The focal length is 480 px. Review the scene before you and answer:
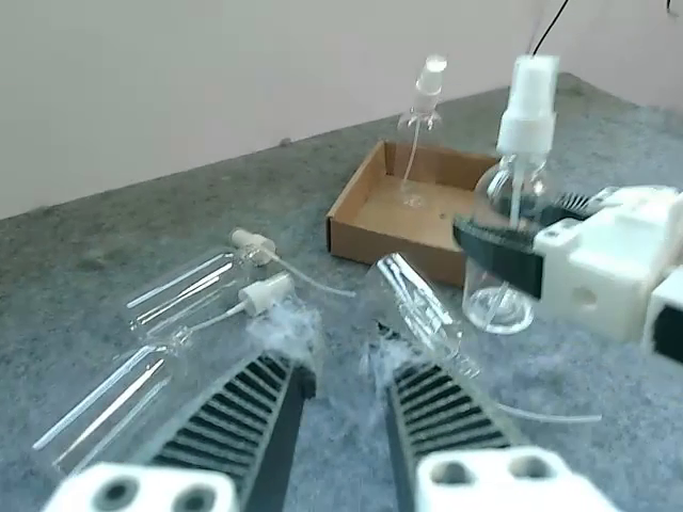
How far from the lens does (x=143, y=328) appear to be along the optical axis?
0.365 meters

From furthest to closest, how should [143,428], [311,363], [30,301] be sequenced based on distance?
[30,301] > [143,428] > [311,363]

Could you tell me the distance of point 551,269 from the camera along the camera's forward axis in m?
0.189

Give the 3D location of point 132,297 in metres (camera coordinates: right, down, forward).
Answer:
(-0.169, 0.034, 0.390)

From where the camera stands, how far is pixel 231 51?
49.0 cm

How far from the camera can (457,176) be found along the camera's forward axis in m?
0.498

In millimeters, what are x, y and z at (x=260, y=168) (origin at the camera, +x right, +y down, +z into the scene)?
(-90, -98, 537)

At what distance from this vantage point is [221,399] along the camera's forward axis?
0.100 m

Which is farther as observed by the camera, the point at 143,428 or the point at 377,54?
the point at 377,54

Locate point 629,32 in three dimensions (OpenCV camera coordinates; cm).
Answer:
(45.3, -35.2, 75.8)

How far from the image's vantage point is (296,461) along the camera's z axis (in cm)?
28.2

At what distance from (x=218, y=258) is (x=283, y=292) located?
8.6cm

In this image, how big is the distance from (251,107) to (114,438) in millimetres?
367

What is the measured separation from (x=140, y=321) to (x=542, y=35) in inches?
25.25

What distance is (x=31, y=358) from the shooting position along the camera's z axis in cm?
34.8

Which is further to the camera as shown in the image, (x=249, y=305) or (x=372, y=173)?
(x=372, y=173)

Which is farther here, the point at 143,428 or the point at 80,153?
the point at 80,153

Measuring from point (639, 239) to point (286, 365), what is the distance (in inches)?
5.38

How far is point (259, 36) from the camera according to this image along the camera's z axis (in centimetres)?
49.4

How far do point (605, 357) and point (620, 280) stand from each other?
0.646ft

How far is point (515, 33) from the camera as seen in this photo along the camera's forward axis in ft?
2.139

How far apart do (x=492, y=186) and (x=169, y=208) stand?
0.346 meters

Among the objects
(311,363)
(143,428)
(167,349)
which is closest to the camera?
(311,363)
